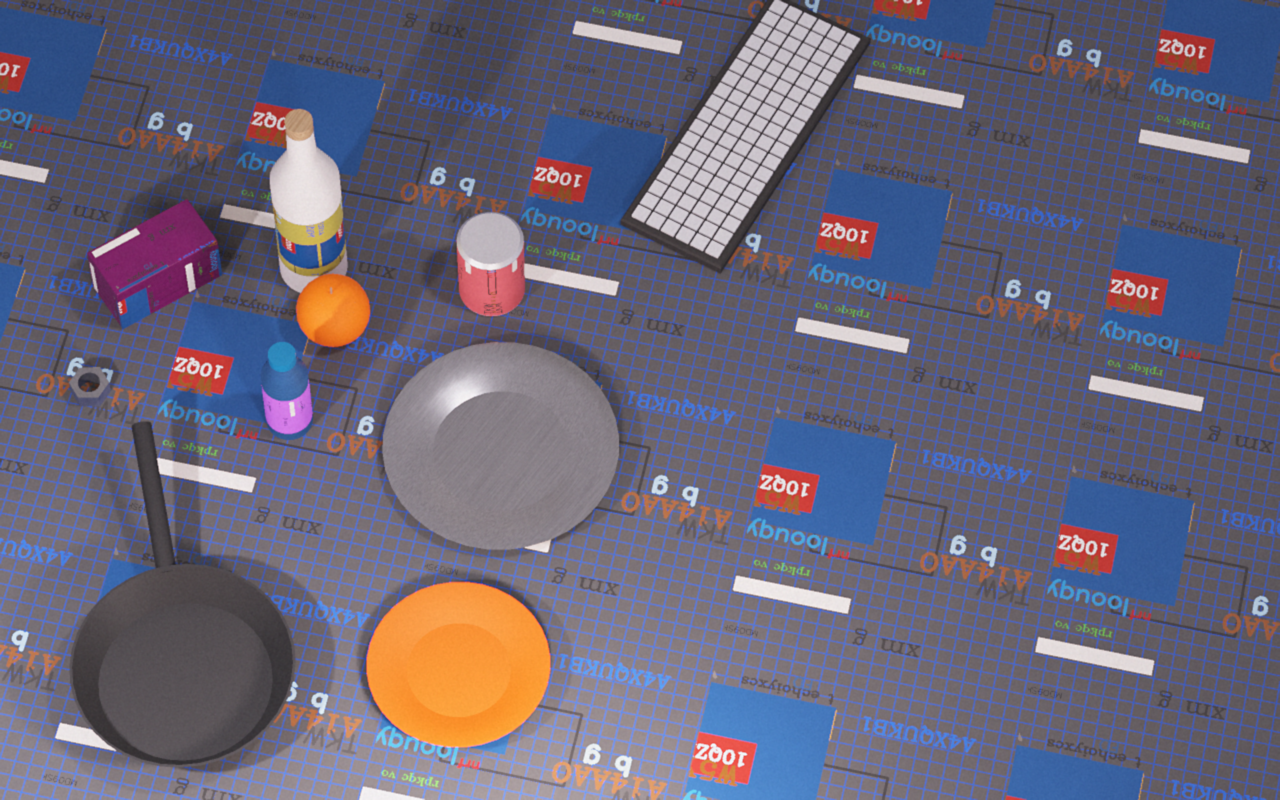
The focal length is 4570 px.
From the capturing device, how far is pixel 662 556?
16.302ft

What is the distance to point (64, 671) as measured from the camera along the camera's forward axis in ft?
16.060

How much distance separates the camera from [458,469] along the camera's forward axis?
5.014 m

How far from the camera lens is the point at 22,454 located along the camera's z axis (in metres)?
5.024

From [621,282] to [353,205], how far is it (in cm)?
32.0

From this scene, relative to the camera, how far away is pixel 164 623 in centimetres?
491.9

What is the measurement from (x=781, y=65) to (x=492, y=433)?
22.77 inches

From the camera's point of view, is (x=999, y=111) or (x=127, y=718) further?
(x=999, y=111)

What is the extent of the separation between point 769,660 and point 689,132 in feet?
2.185

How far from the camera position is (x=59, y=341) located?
5094mm

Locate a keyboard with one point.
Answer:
(745, 133)

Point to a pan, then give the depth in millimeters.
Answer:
(180, 652), 4903 millimeters

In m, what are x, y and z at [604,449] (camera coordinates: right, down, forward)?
(-0.039, 0.054, 5.016)

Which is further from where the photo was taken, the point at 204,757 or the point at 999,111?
the point at 999,111

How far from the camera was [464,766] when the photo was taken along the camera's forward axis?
15.894 feet

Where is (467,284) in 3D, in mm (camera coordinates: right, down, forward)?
(-191, -128, 5070)

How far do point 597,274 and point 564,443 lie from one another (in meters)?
0.222

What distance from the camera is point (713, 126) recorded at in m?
5.223
